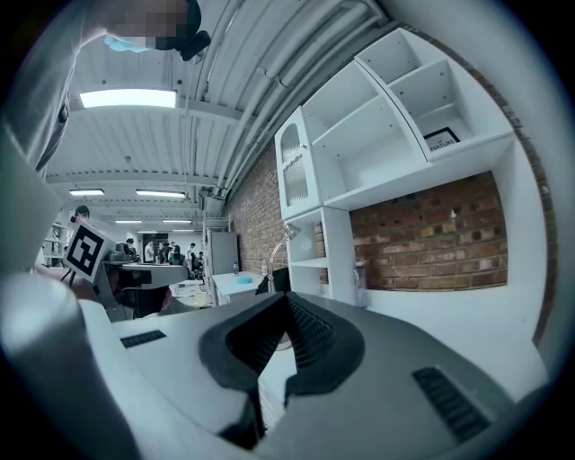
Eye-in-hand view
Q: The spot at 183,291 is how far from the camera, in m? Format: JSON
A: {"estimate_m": 2.75}
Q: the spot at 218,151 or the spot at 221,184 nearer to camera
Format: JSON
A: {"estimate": "spot at 218,151"}
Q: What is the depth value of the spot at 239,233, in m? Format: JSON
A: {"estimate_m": 2.59}
